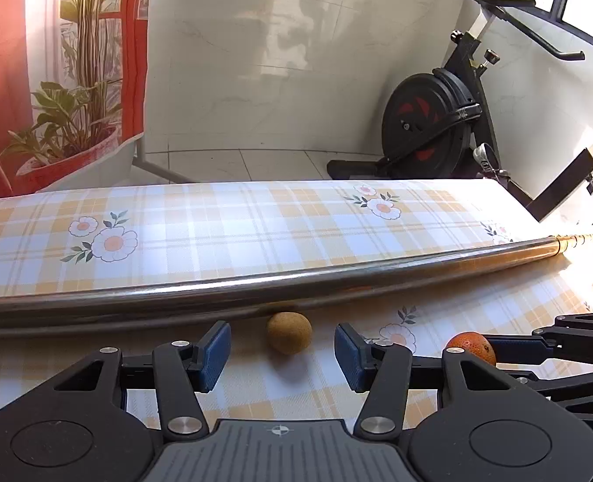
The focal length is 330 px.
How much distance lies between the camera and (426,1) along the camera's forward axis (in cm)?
103.0

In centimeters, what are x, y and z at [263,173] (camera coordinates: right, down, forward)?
(-12.7, -26.3, 125.7)

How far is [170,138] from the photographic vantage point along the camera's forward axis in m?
1.168

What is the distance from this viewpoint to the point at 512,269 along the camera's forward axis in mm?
316

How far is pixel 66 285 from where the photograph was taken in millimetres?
189

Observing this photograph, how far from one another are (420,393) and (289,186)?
240 mm

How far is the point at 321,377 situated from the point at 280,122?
1.260 m

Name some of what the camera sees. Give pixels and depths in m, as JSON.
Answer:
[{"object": "small brown fruit", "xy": [289, 333], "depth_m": 0.183}, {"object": "exercise bike", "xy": [432, 126], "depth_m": 1.041}, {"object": "long metal pole", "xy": [243, 293], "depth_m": 0.193}]

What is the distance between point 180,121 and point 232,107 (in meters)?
0.207

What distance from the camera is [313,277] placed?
0.692 feet

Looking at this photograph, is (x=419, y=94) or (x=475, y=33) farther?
(x=419, y=94)

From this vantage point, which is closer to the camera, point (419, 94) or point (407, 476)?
point (407, 476)

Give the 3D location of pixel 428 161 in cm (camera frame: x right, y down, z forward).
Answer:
(48.5, -29.3, 110.8)

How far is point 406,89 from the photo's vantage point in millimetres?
1162

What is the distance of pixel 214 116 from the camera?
118.1 cm

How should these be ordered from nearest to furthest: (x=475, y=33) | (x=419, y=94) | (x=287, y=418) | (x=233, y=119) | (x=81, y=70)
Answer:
(x=287, y=418) → (x=81, y=70) → (x=475, y=33) → (x=419, y=94) → (x=233, y=119)

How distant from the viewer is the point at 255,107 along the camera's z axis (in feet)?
4.008

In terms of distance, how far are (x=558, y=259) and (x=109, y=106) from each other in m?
1.049
